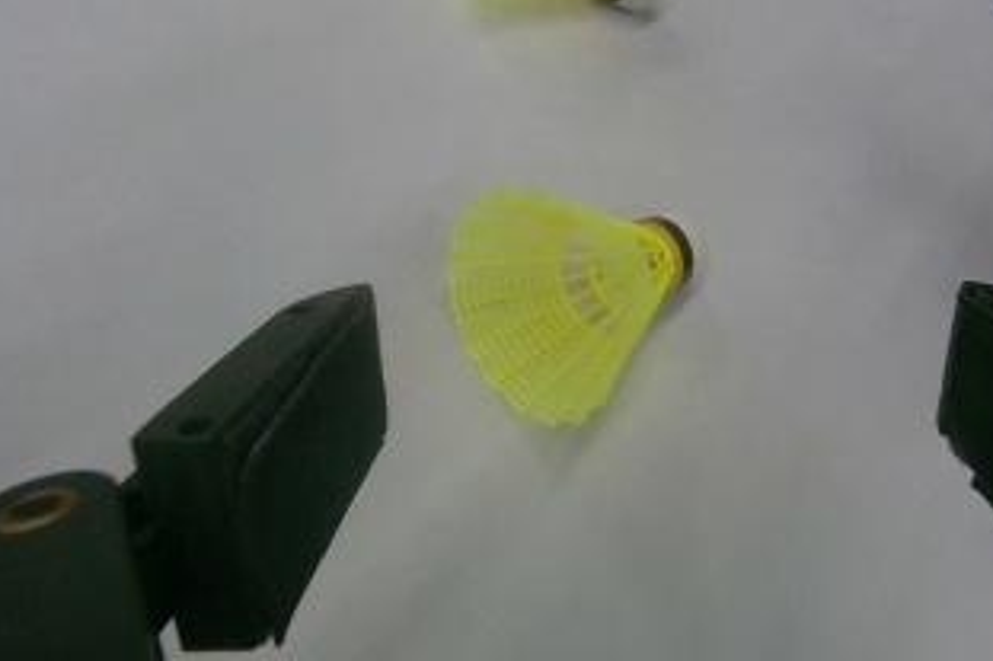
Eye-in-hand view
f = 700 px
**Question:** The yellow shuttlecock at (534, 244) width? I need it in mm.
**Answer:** 60

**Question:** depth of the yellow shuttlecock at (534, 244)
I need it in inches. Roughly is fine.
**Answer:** 8

